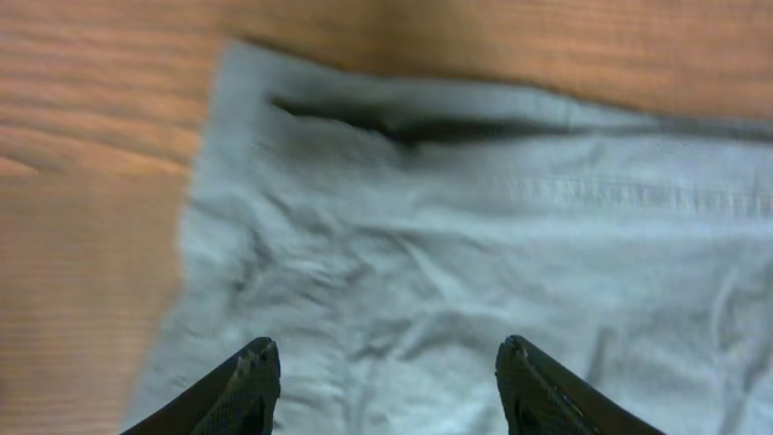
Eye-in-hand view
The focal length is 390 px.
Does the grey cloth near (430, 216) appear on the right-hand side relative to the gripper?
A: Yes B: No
A
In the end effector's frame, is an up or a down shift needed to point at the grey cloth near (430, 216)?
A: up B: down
B
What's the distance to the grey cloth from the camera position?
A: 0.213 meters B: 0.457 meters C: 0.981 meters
A
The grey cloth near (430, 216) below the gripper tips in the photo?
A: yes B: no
B
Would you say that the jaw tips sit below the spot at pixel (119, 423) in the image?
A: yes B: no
B
